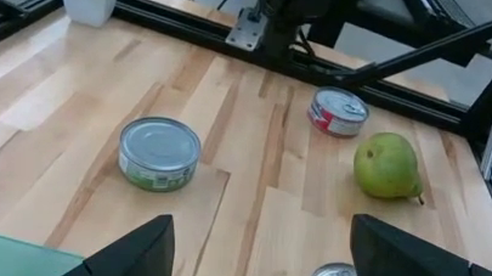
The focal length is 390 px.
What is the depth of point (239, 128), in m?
0.525
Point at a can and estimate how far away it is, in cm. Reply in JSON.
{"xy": [158, 140], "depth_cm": 41.8}
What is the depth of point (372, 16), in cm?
90.2
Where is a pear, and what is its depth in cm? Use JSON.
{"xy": [388, 176], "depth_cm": 45.6}
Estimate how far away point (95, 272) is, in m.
0.070
